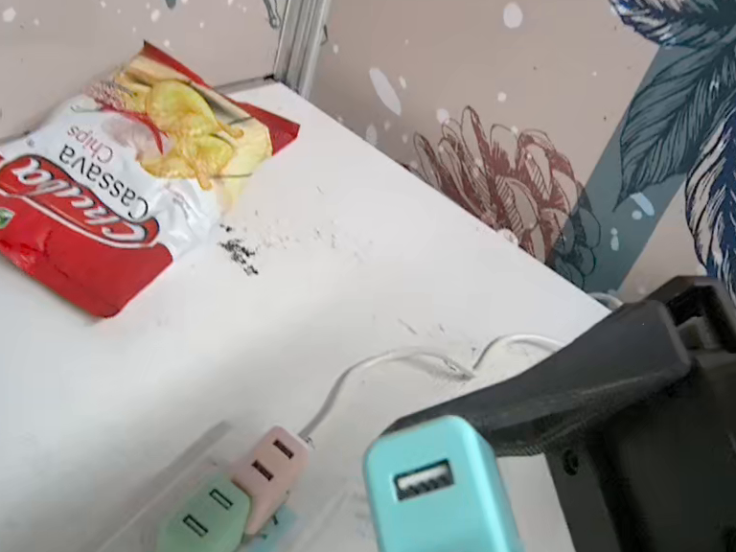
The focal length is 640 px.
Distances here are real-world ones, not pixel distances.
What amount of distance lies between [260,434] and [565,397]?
31.6cm

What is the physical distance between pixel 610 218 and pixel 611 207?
13 millimetres

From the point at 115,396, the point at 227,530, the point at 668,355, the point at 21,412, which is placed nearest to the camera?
the point at 668,355

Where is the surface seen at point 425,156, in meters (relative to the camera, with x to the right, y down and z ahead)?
(0.075, -0.145, 0.834)

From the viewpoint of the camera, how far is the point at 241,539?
0.330m

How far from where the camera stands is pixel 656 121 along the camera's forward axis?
64.5 centimetres

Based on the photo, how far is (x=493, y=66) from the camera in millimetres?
729

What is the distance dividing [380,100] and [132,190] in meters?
0.403

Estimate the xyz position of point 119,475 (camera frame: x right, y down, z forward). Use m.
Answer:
(-0.150, 0.113, 0.392)

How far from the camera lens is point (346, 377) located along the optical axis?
50.1 cm

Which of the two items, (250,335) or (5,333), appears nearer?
(5,333)

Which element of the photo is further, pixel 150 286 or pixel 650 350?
pixel 150 286

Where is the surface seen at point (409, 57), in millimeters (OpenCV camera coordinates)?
(52, -252, 796)

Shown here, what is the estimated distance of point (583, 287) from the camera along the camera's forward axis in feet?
2.525

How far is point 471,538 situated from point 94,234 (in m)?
0.434

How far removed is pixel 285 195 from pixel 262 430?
282mm

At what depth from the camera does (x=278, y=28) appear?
33.98 inches

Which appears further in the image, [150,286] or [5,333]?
[150,286]

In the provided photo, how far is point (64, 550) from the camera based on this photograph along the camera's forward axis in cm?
35.1

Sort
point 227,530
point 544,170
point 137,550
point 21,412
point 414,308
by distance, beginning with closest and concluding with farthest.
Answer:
point 227,530 → point 137,550 → point 21,412 → point 414,308 → point 544,170

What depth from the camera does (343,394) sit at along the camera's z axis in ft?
1.612

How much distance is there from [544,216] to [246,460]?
0.529 meters

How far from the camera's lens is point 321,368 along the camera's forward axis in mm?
504
